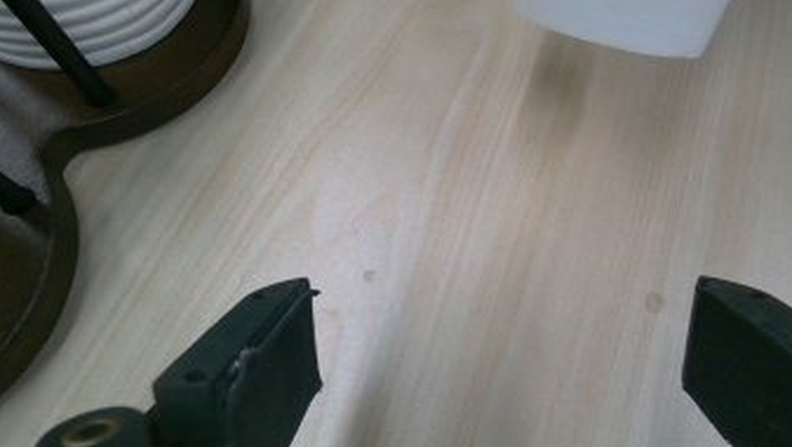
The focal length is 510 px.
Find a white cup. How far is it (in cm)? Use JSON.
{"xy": [647, 22], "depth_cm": 11.9}
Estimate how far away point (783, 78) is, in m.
0.189
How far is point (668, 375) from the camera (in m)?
0.143
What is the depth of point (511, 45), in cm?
18.4
